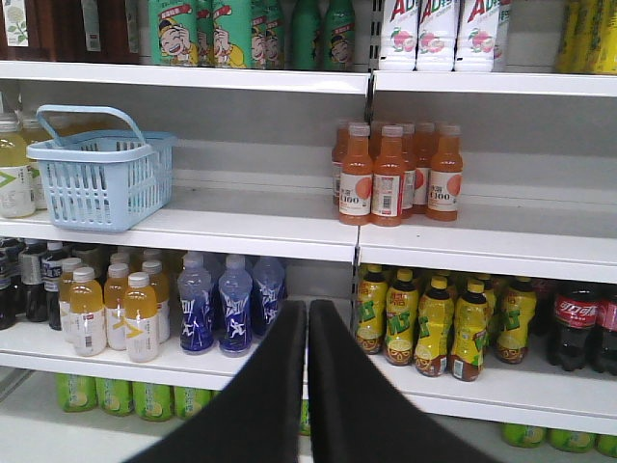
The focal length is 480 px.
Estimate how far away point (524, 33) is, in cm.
102.1
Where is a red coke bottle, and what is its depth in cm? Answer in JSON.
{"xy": [576, 299], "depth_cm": 96.1}
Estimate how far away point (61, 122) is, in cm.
101.9
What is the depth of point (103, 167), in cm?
82.4
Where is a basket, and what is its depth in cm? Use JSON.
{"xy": [106, 178], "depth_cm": 83.2}
